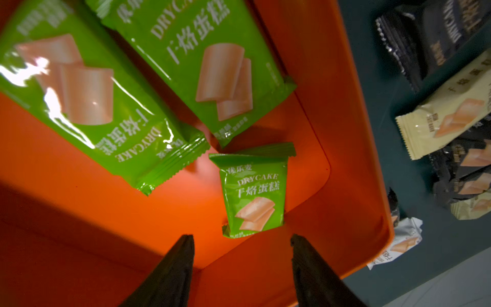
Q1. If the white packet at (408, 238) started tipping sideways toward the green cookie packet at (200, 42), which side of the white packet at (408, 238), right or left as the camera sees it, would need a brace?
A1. left

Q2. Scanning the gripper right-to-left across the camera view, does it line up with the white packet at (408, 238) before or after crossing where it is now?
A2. before

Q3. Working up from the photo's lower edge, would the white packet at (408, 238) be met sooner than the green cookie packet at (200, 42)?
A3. yes

